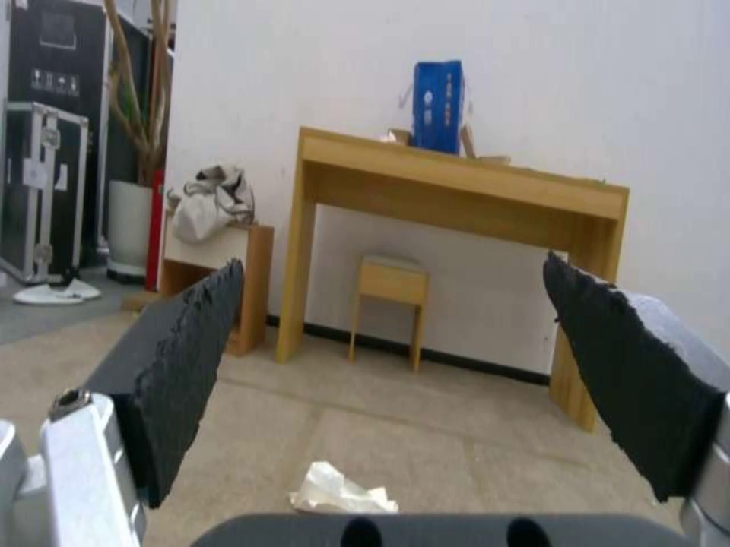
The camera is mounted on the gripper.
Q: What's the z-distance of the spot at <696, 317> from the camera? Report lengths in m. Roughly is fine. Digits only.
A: 1.91
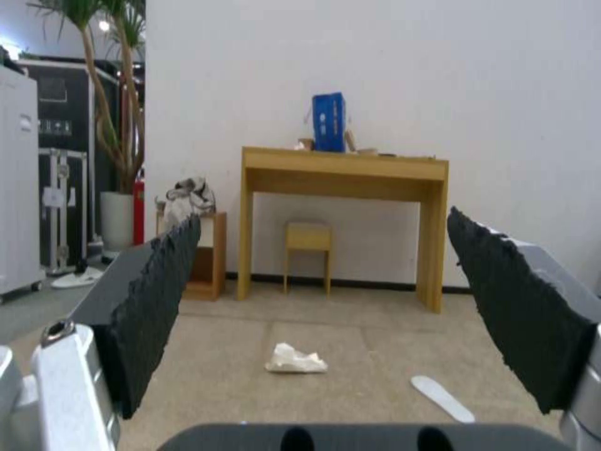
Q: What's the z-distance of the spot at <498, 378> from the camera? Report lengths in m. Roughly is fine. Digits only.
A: 1.34
